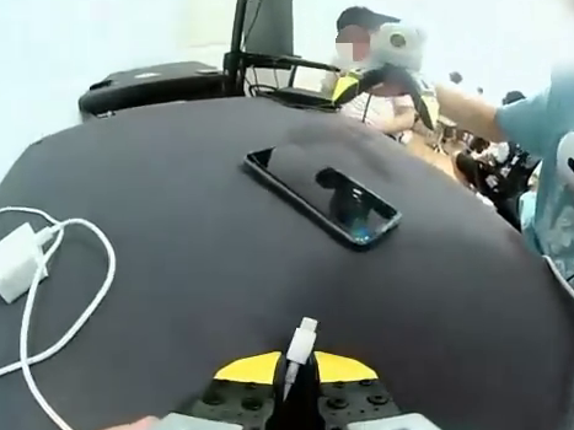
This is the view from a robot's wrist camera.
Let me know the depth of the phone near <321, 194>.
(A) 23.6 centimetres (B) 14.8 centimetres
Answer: (A)
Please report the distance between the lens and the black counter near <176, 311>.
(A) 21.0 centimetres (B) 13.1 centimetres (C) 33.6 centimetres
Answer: (B)
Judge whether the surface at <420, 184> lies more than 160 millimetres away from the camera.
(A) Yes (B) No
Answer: (A)
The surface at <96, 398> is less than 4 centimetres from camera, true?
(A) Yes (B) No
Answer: (B)
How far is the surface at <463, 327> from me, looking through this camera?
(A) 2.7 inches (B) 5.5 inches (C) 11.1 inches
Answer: (B)
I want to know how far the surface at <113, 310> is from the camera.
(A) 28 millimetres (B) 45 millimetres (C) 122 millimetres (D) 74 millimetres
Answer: (C)
